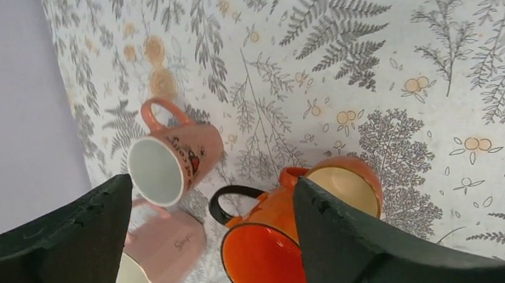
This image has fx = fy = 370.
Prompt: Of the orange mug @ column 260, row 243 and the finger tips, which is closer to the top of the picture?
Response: the finger tips

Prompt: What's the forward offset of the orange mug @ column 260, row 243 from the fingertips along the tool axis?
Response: 6.8 centimeters

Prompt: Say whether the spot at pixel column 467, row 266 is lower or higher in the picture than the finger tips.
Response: lower

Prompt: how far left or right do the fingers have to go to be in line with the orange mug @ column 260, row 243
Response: 4.6 centimeters to the right

